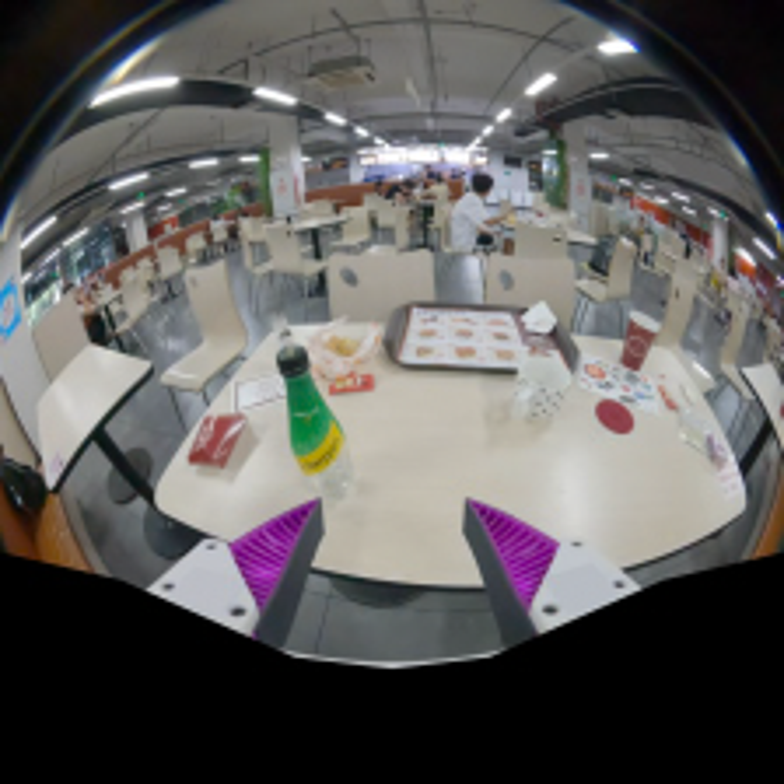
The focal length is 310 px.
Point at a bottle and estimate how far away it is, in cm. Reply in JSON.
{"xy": [320, 446], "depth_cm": 30.3}
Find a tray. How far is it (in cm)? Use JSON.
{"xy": [397, 323], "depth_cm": 70.5}
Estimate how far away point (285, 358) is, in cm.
25.6
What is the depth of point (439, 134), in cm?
541.1
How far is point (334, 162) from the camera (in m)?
5.915
